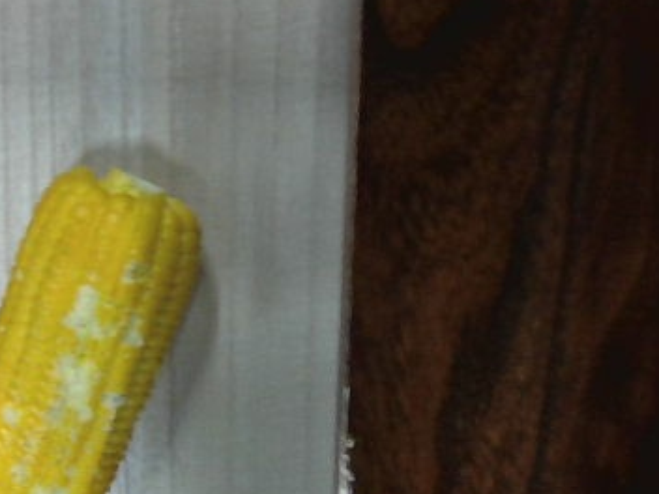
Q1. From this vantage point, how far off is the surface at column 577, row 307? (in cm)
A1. That's 22.2 cm.

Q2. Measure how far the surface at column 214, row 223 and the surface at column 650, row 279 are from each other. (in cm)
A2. Somewhere around 13.8 cm.

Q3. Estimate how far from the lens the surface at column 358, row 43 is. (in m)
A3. The surface at column 358, row 43 sits about 0.205 m away.

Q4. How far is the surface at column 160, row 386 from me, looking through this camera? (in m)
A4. Approximately 0.297 m.

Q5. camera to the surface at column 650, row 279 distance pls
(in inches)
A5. 8.8 in.

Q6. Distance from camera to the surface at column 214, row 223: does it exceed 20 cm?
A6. Yes

